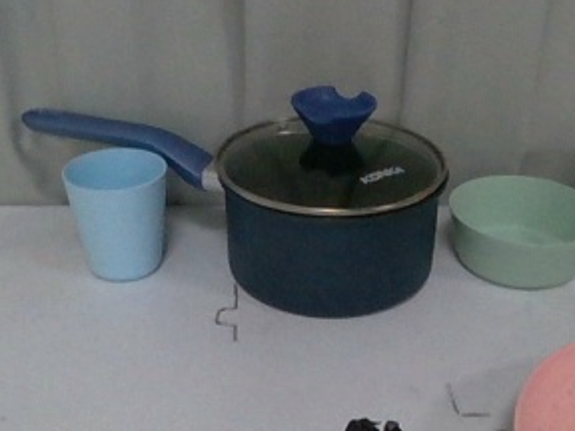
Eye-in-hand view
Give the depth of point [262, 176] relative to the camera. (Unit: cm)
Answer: 55.9
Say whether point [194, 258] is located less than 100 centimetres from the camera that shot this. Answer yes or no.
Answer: Yes.
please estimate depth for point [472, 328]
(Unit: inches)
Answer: 22.1
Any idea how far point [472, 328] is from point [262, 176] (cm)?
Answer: 18.2
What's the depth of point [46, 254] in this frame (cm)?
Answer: 65.0
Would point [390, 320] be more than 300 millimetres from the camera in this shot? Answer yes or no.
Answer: Yes.
